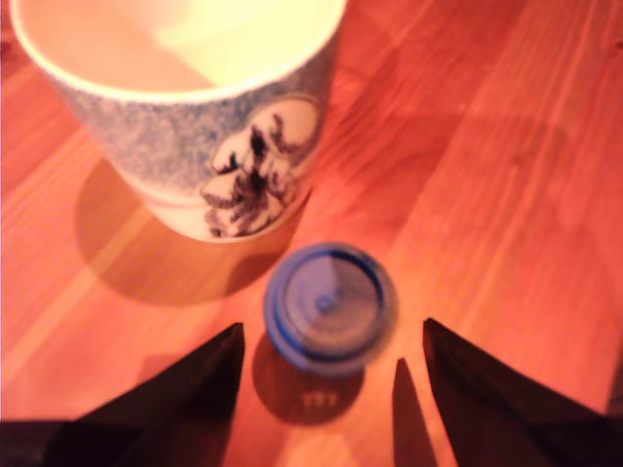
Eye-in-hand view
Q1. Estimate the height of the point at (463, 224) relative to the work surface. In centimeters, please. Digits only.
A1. 0.0

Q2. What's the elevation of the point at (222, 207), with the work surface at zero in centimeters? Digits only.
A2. 3.1

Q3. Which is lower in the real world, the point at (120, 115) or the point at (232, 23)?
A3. point at (232, 23)

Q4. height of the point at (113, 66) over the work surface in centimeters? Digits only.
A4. 4.5

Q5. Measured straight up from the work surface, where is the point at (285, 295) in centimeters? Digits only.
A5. 4.0

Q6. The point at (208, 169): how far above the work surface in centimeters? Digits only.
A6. 5.4

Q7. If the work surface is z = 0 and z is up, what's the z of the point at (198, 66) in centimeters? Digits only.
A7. 3.1

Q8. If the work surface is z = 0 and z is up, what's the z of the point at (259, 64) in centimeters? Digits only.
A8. 3.1

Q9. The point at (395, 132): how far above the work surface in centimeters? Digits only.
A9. 0.0

